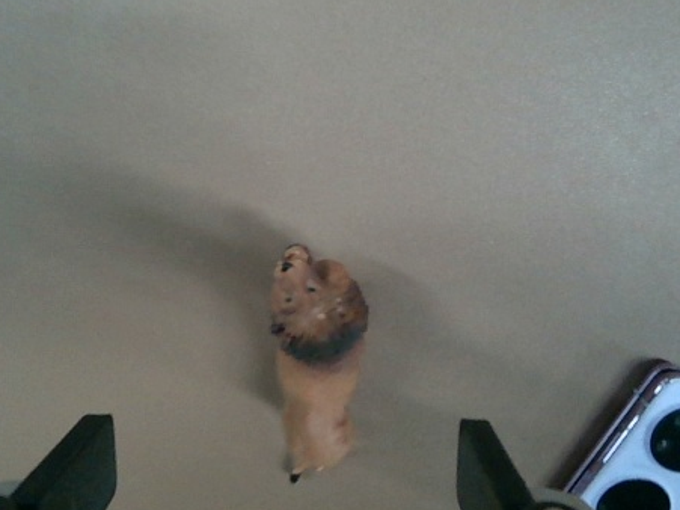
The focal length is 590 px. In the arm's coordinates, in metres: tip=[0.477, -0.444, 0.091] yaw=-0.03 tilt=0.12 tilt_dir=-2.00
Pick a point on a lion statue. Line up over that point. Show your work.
Lion statue: at (318, 376)
Going straight down, the gripper lands at: (299, 394)
Gap right in the picture ≈ 0.007 m
Gap up in the picture ≈ 0.009 m
Picture right, in the arm's axes = (cos(yaw), sin(yaw)) = (cos(-0.03), sin(-0.03)) = (1.000, -0.030)
Picture up, in the arm's axes = (-sin(yaw), cos(yaw)) = (0.030, 1.000)
Move = gap right × picture right + gap up × picture up = 0.007 × (1.000, -0.030) + 0.009 × (0.030, 1.000) = (0.007, 0.009) m
New position = tip + move = (0.477, -0.444) + (0.007, 0.009) = (0.484, -0.435) m
Distance to move = √(0.007² + 0.009²) = 0.011 m
Lined up already (within 0.02 m)? 0.011 < 0.02, so yes
